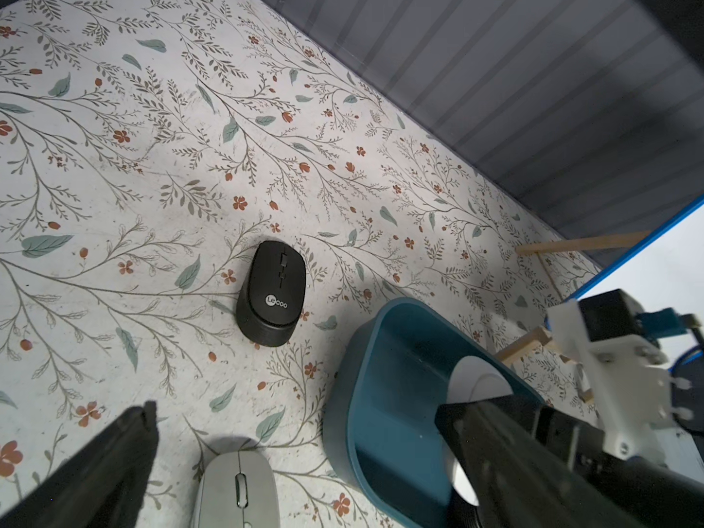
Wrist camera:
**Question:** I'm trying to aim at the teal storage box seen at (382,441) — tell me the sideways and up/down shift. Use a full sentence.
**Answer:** To point right at the teal storage box, I need to shift 74 millimetres right and 220 millimetres down.

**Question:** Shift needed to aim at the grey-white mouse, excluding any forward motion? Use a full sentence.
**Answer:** The end effector points straight at the grey-white mouse after shifting 47 millimetres left and 160 millimetres down.

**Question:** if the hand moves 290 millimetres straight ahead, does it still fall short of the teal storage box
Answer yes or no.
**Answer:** No

